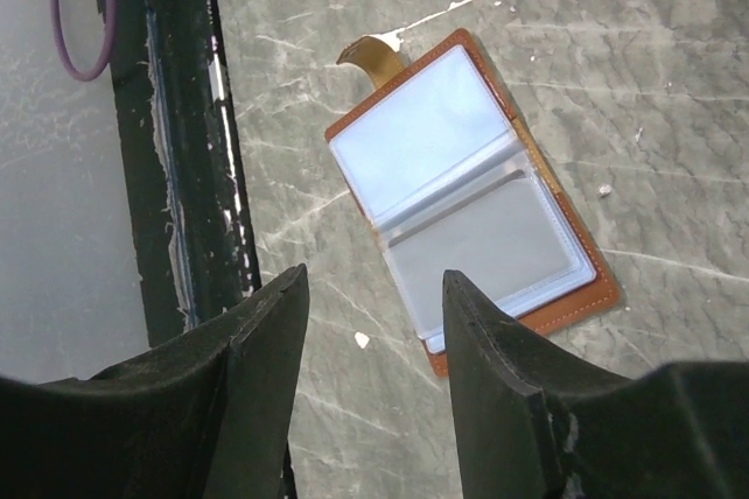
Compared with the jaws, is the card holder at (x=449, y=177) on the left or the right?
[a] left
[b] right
b
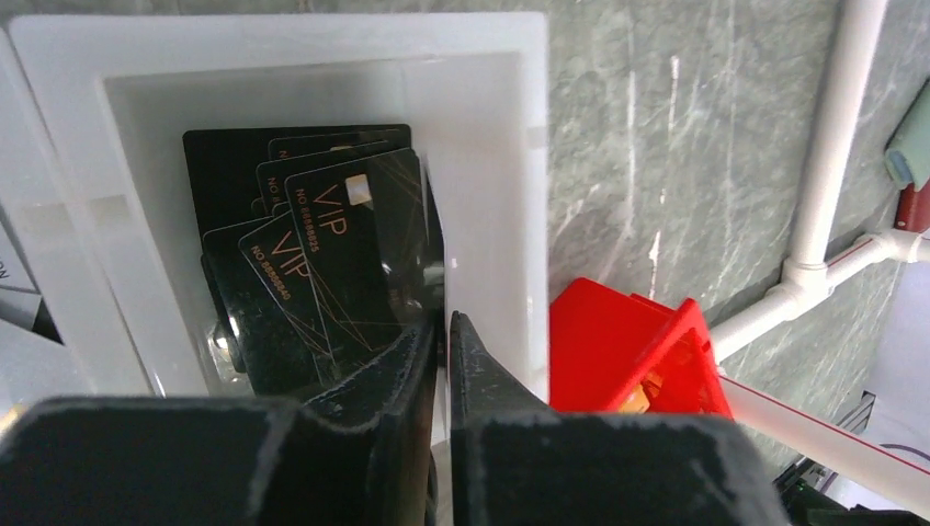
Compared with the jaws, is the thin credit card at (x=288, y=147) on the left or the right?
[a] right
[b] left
b
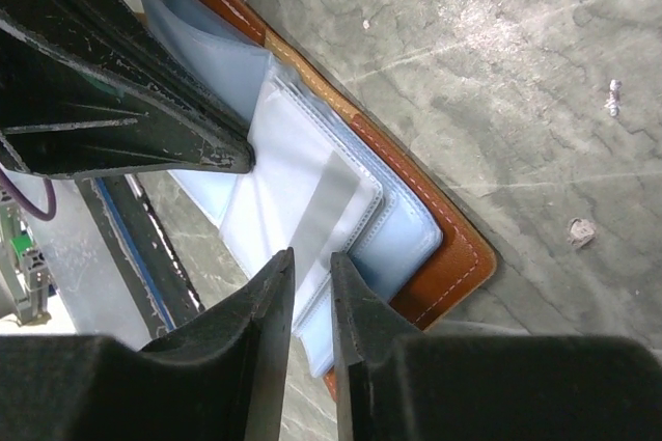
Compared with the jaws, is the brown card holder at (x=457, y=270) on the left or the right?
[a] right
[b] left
a
